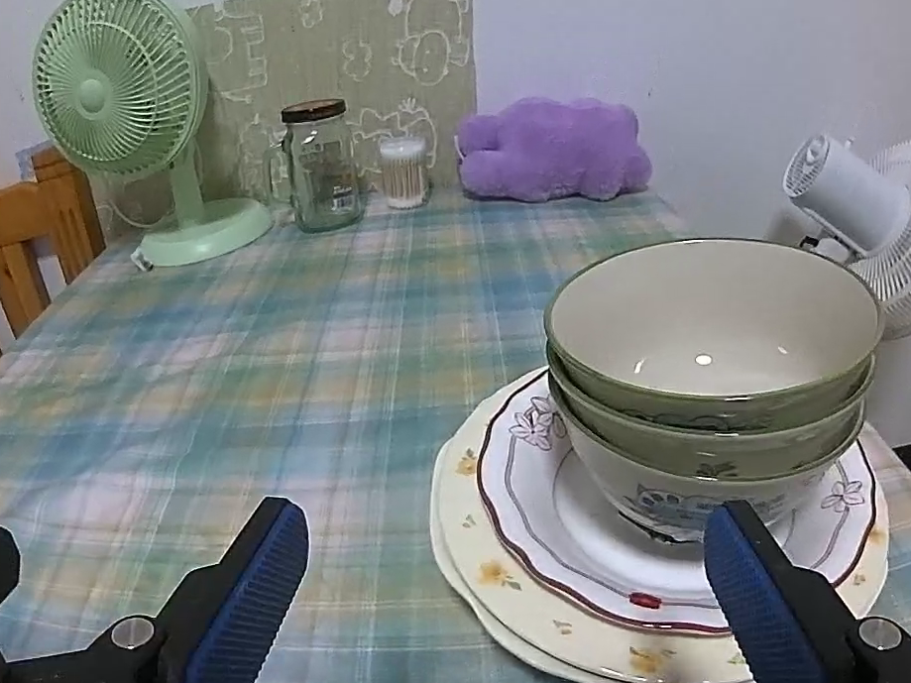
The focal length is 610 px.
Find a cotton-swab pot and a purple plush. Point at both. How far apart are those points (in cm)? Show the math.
Cotton-swab pot: pixel (405, 173), depth ≈ 68.9 cm
Purple plush: pixel (554, 149), depth ≈ 68.2 cm
Difference in the image plane ≈ 17.5 cm
Depth difference = 68.9 - 68.2 = 0.7 cm
Distance = √(difference in the image plane² + depth difference²) = √(17.5² + 0.7²) = 17.5 cm
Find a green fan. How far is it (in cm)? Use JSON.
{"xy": [123, 114], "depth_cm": 47.8}
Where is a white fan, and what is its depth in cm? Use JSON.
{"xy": [886, 223], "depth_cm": 64.7}
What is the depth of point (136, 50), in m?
0.444
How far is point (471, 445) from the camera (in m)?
0.287
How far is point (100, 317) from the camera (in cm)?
50.6
